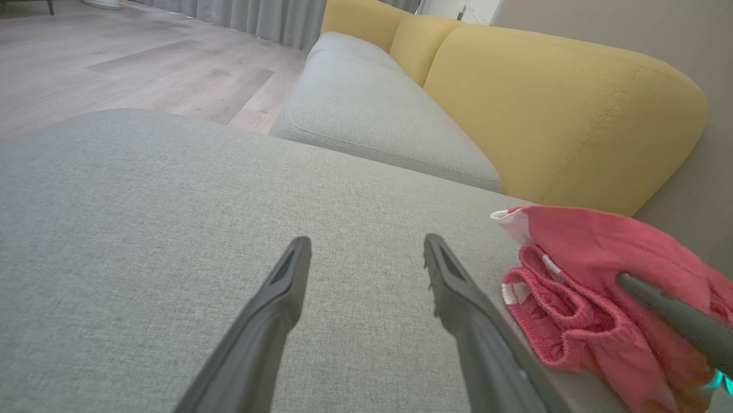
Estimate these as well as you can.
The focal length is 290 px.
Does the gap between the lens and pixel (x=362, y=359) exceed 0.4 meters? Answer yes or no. No.
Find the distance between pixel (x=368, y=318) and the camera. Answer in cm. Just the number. 20.4
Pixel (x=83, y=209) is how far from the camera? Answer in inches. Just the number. 8.3
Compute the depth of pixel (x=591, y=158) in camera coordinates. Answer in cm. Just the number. 60.5
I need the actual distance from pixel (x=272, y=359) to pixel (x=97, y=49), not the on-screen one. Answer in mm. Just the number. 2260
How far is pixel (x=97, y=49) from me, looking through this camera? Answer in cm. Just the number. 153.2
